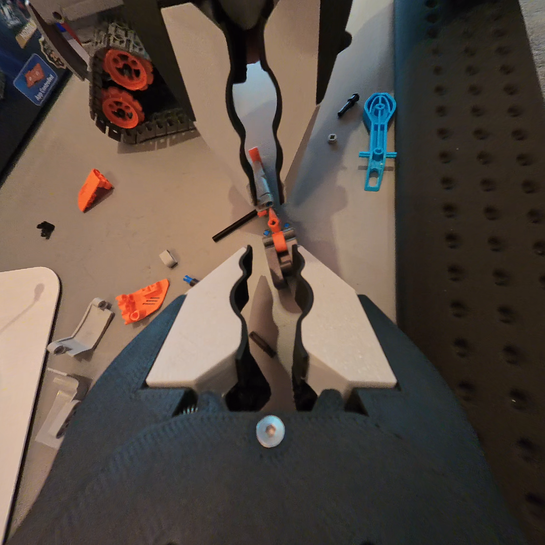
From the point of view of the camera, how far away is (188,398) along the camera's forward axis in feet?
0.202

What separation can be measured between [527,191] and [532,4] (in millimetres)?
2062

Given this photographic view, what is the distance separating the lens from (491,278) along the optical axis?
5.34 inches

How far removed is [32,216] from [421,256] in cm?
36.7

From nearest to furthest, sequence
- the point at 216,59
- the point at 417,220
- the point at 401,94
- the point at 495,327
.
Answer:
the point at 216,59 < the point at 495,327 < the point at 417,220 < the point at 401,94

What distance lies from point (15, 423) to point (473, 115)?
0.414m

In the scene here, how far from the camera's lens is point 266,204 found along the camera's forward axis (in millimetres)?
172

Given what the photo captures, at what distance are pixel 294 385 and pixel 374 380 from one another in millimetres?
103

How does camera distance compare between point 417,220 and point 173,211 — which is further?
point 173,211

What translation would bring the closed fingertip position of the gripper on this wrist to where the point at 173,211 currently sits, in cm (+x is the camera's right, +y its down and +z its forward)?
(-9.3, -4.1, 6.3)

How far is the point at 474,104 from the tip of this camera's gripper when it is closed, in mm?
190

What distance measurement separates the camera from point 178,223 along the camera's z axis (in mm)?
210

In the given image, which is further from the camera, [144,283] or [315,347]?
[144,283]

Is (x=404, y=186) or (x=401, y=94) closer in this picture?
(x=404, y=186)

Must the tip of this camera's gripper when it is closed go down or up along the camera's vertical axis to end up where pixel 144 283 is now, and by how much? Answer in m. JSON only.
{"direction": "down", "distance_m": 0.025}

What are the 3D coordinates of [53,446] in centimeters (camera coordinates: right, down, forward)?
(-15.7, 12.5, 16.4)

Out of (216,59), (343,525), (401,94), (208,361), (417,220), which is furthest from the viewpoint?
(401,94)

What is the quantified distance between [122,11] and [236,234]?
198 millimetres

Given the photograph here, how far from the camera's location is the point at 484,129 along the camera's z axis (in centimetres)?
16.5

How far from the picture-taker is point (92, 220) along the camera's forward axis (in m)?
0.227

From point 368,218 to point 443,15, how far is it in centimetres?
20.3

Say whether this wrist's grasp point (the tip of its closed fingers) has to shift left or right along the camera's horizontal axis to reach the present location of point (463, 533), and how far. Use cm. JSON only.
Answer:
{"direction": "right", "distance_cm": 3.1}

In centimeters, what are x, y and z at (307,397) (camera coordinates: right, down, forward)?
(2.3, 8.2, 15.0)

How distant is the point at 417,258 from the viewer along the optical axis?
0.493 ft

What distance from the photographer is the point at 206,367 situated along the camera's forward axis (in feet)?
0.217

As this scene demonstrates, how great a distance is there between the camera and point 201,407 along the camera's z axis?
5.6 centimetres

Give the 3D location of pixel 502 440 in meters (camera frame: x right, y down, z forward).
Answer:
(0.114, 0.083, 0.113)
